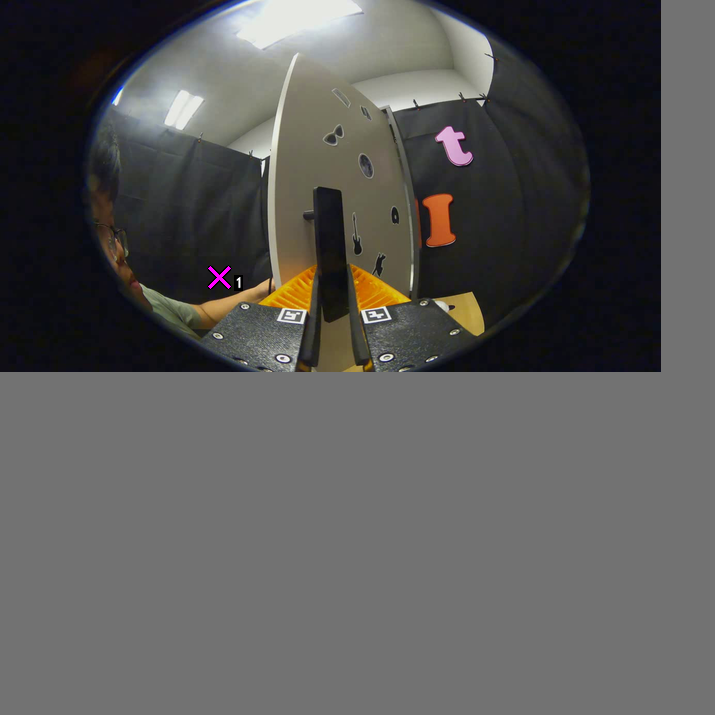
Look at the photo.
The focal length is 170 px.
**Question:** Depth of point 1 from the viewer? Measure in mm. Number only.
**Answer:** 310

